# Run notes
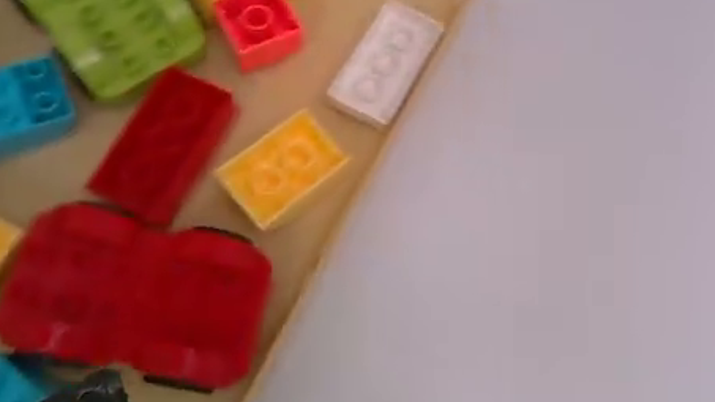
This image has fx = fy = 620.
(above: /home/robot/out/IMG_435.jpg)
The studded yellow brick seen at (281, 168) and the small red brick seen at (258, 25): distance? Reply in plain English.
That's roughly 7.8 cm.

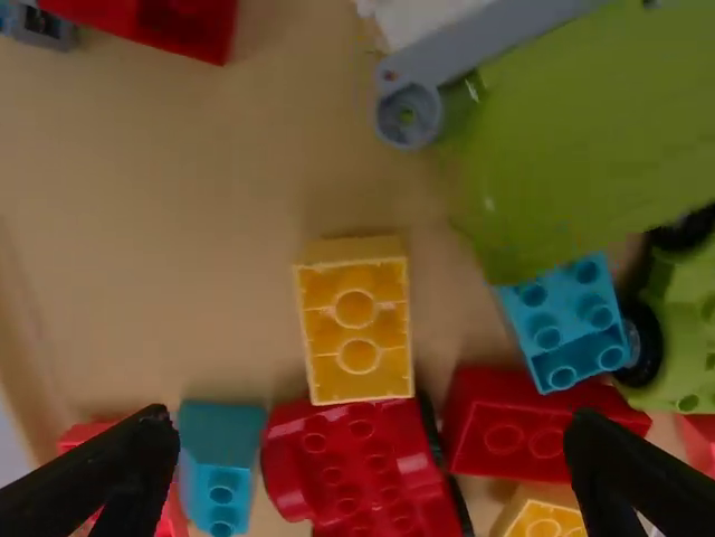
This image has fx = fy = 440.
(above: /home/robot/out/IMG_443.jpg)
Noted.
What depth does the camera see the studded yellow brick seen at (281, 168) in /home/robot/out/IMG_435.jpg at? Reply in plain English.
26.2 cm.

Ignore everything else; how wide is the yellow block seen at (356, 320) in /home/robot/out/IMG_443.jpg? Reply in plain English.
I'd estimate 3.2 cm.

